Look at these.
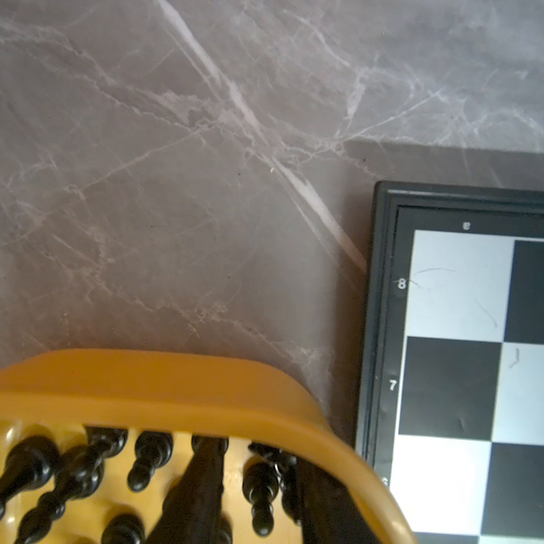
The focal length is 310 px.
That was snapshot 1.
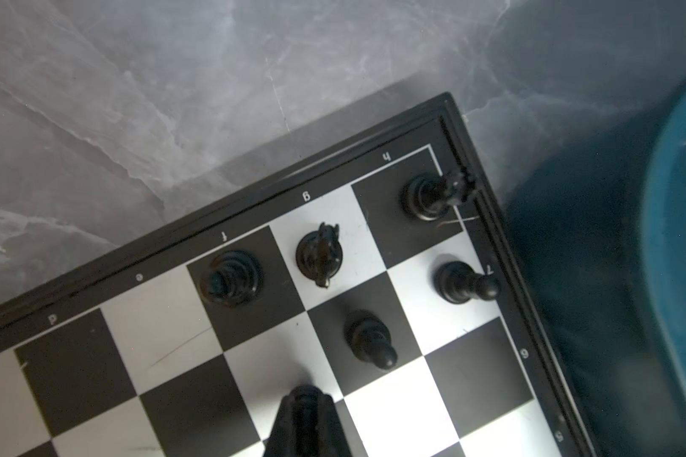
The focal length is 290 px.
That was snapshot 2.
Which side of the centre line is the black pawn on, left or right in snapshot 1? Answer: left
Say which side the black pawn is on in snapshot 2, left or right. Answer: right
